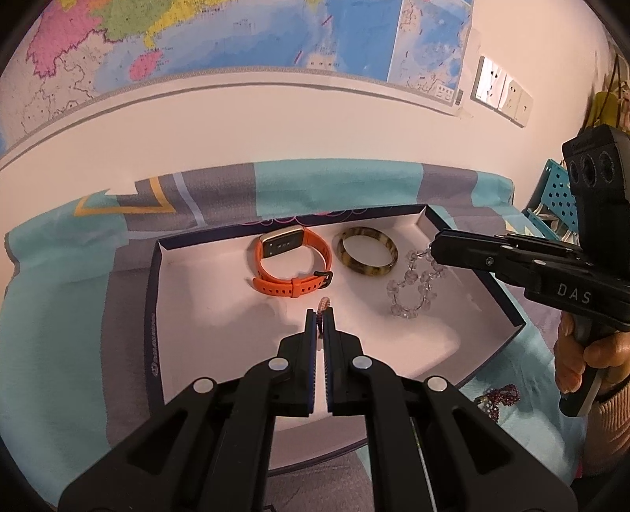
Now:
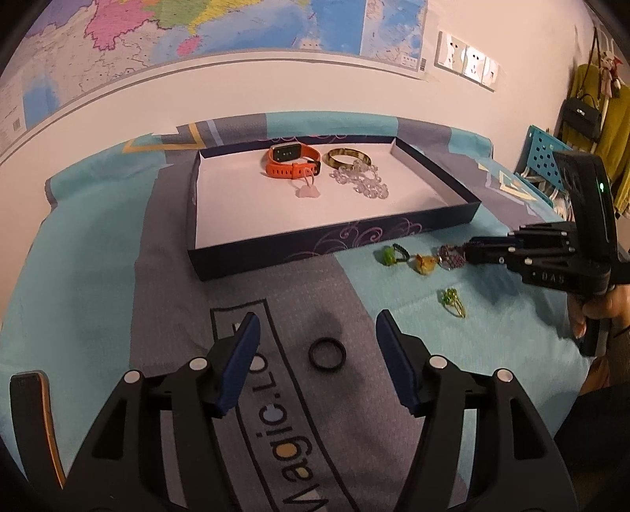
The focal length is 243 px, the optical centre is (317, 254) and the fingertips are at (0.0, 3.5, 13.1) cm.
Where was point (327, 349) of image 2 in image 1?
out of view
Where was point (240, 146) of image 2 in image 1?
[217, 232]
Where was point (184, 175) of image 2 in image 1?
[144, 270]
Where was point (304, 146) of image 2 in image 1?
[307, 232]
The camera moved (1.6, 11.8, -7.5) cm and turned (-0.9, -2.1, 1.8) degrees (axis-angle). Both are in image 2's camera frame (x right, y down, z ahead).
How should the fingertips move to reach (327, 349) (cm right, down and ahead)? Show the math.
Same point in image 1: out of view, so can't triangulate
Estimated depth ≈ 14.0 cm
Right of the camera ≈ 0.6 cm
Down from the camera ≈ 5.8 cm
Offset = (right, down, depth) - fingertips = (0.6, 5.8, 14.0) - (0.0, 3.5, 13.1) = (0.6, 2.3, 0.9) cm
Between the fingers? no
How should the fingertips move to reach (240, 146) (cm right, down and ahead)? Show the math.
Same point in image 1: (217, 232)
Lens distortion: too large to triangulate
Estimated depth ≈ 27.7 cm
Right of the camera ≈ -9.8 cm
Down from the camera ≈ -13.8 cm
Offset = (right, down, depth) - fingertips = (-9.8, -13.8, 27.7) - (0.0, 3.5, 13.1) = (-9.8, -17.3, 14.6) cm
Between the fingers? no
